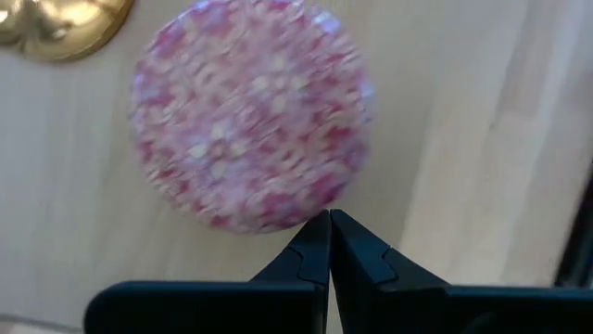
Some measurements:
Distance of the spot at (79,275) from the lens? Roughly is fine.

Around 27 cm.

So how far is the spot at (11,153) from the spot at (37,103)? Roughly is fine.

Around 5 cm.

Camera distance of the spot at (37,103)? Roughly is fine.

Around 26 cm.

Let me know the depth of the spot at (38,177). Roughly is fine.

Around 27 cm.

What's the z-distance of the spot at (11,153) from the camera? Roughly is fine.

Around 27 cm.

